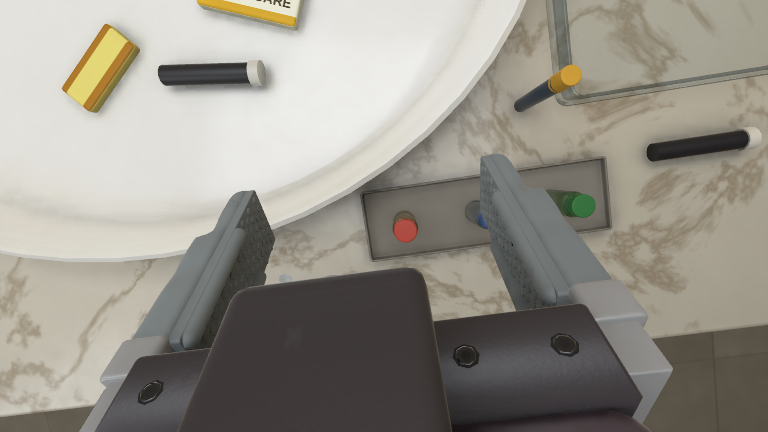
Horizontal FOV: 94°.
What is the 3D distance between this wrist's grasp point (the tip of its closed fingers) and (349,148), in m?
0.293

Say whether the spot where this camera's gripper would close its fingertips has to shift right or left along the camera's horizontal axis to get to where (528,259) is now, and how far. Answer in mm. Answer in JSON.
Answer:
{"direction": "right", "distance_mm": 45}

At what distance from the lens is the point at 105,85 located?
1.426 ft

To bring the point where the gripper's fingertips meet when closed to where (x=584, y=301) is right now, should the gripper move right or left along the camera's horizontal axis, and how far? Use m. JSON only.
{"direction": "right", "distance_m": 0.051}

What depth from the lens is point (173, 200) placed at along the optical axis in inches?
18.03

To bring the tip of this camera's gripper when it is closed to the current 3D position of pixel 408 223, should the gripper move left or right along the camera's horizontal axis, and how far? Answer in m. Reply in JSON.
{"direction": "right", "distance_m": 0.031}

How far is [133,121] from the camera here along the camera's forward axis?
1.475 feet

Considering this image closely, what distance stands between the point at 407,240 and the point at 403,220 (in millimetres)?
21

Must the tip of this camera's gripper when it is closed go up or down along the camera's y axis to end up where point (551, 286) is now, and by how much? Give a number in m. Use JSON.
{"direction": "down", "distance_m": 0.024}

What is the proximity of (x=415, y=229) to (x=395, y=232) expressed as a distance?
2.1cm

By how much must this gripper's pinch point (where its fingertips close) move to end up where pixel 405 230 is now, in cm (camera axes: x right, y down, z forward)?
(2.8, 2.2, 21.1)

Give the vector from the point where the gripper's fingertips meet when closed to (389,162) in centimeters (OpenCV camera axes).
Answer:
(1.1, -4.7, 20.6)

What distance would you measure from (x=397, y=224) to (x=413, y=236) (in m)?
0.021

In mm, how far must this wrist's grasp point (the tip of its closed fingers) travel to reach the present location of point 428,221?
303

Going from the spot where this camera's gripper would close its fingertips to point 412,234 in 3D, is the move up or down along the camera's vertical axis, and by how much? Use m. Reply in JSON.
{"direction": "down", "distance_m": 0.026}

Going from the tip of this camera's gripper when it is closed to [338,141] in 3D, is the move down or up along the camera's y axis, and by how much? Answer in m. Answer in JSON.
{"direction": "up", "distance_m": 0.085}

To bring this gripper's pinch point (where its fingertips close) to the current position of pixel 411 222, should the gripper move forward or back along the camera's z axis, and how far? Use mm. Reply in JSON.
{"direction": "forward", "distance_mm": 210}

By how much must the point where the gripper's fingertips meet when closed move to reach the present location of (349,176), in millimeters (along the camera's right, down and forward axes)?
(-31, -35, 224)

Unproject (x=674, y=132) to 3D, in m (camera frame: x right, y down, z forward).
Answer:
(0.352, -0.101, 0.435)

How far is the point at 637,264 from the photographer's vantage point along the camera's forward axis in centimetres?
45.3
